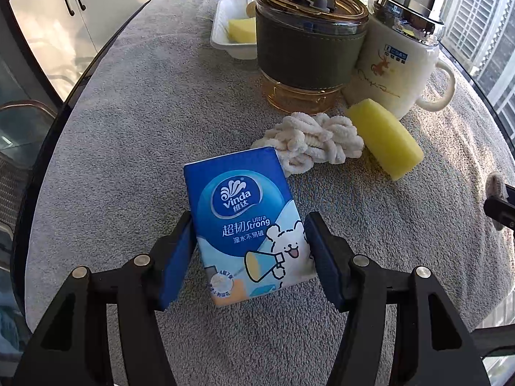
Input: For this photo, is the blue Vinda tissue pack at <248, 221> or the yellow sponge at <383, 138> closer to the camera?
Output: blue Vinda tissue pack
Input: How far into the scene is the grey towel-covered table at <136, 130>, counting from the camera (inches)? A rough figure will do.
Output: 8
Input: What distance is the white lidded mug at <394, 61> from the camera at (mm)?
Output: 142
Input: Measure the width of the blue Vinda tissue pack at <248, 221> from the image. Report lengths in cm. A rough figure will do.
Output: 5
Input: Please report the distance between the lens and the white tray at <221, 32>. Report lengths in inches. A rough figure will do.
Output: 10
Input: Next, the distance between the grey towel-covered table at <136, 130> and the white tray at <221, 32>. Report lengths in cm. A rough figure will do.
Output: 16
